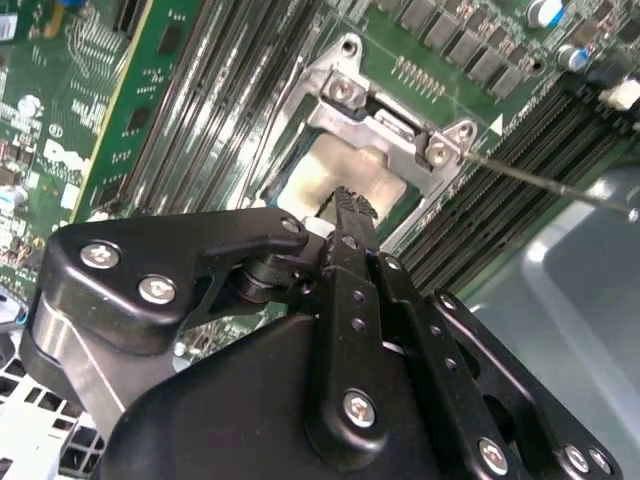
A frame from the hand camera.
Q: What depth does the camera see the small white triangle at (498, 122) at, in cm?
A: 15.4 cm.
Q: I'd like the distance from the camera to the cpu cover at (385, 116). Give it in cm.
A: 14.8 cm.
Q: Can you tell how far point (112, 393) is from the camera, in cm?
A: 6.0 cm.
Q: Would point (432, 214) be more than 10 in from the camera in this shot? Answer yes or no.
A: No.
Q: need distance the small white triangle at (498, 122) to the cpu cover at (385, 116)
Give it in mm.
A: 46 mm.
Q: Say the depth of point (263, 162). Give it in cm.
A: 16.2 cm.
